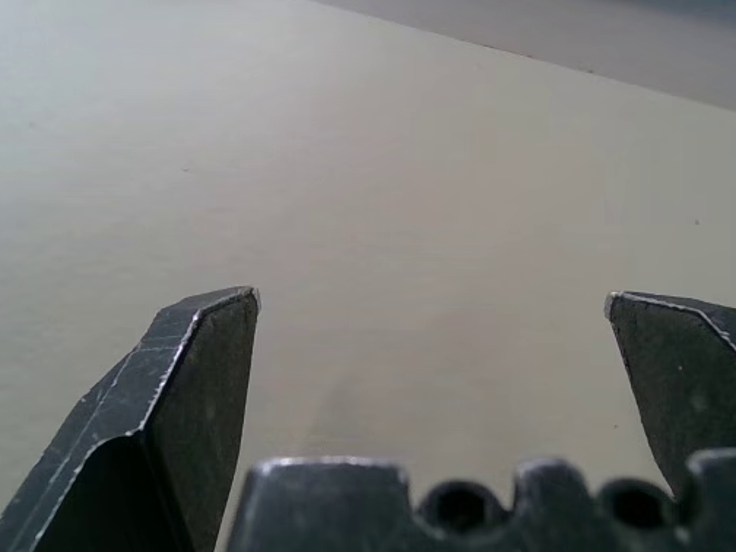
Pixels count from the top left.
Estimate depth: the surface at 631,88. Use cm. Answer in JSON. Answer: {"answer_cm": 21.7}
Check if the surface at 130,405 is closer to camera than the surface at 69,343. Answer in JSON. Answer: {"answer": true}
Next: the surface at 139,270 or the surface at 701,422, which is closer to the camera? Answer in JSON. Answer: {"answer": "surface at 701,422"}
